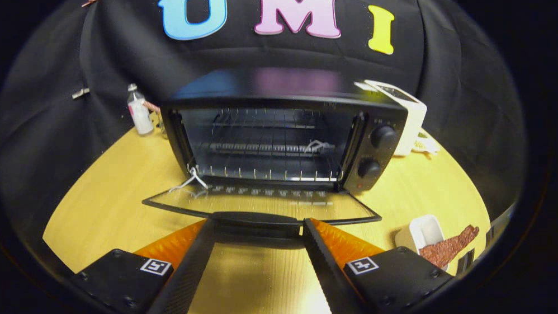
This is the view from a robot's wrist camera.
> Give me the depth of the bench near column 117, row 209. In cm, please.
approx. 25.5 cm
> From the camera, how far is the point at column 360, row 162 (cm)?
approx. 25.4 cm
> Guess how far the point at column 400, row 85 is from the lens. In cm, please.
approx. 72.8 cm
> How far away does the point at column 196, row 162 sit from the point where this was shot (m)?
approx. 0.288 m
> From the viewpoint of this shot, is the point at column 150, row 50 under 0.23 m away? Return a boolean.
false
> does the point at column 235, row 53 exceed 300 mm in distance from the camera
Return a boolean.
true
